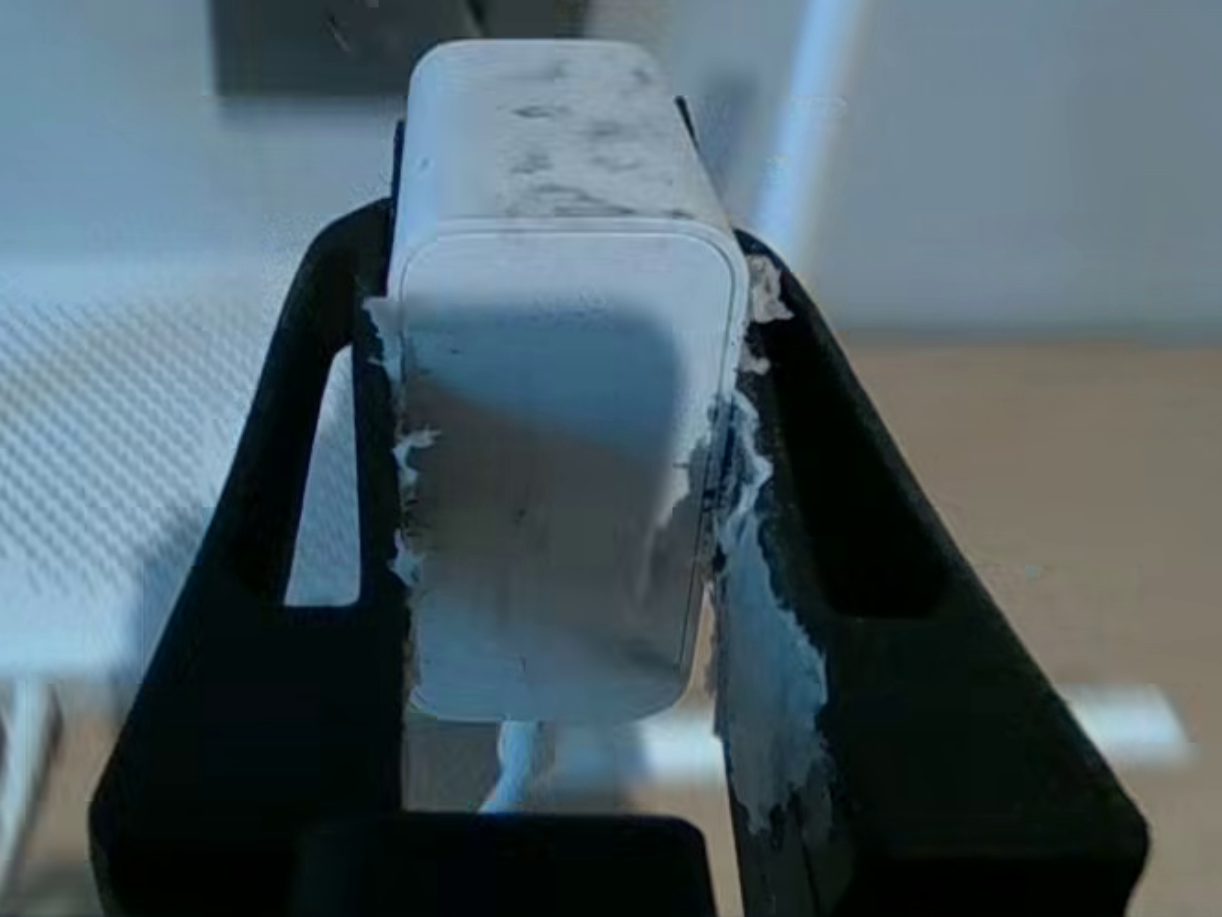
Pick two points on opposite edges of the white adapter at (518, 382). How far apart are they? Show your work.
Real size ≈ 3.0 cm
Endpoints: (392, 382), (735, 382)
Size in pixels = 735 - 392 = 343 px
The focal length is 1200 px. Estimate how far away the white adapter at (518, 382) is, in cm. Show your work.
Depth = focal length * real size / size in pixels = 1200 * 3.0 / 343 = 10.5 cm
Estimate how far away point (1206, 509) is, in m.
0.370
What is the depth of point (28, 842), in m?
0.287
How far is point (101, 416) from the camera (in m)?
0.317
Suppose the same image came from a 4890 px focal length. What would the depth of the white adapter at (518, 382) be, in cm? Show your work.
Depth = focal length * real size / size in pixels = 4890 * 3.0 / 343 = 42.8 cm
